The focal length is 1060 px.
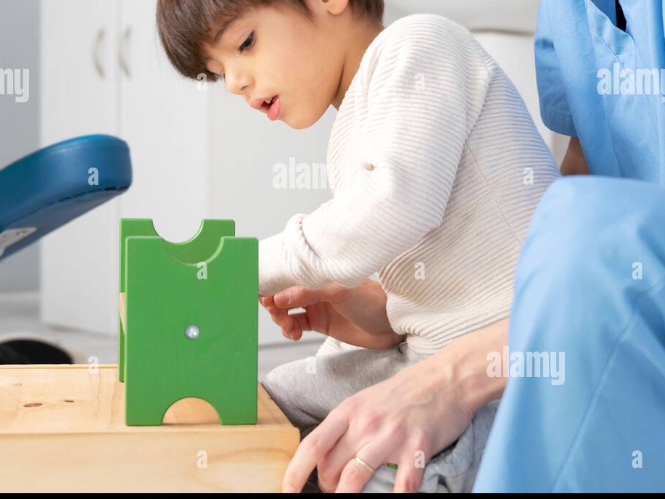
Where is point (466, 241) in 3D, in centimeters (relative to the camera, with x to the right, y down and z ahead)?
(12, -1, 94)

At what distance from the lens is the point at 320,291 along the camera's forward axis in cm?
106

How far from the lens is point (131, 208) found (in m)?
2.93

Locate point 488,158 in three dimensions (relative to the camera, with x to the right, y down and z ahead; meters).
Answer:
(0.14, -0.08, 0.94)

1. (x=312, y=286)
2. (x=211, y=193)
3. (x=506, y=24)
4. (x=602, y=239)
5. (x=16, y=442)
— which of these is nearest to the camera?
(x=602, y=239)

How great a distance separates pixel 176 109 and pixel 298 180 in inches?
14.9

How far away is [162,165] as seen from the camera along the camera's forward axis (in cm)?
284

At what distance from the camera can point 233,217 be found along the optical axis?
9.05ft

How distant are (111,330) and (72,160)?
1314 mm

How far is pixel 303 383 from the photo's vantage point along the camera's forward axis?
1.06m

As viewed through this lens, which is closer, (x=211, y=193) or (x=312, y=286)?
(x=312, y=286)

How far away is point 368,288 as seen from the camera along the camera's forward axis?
111 cm

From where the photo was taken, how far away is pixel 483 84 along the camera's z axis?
0.94 meters

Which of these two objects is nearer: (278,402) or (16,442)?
(16,442)

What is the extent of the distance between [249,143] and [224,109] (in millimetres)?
118

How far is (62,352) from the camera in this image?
6.74 ft

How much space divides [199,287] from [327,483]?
0.17m

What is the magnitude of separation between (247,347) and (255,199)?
2.06 meters

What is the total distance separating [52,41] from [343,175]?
2262 millimetres

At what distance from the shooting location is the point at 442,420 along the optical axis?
80 cm

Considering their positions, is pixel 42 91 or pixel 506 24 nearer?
pixel 506 24

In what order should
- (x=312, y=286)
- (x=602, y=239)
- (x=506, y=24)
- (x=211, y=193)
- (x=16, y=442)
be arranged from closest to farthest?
(x=602, y=239), (x=16, y=442), (x=312, y=286), (x=506, y=24), (x=211, y=193)

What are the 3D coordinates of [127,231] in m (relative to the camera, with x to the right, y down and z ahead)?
(-0.20, -0.02, 1.03)
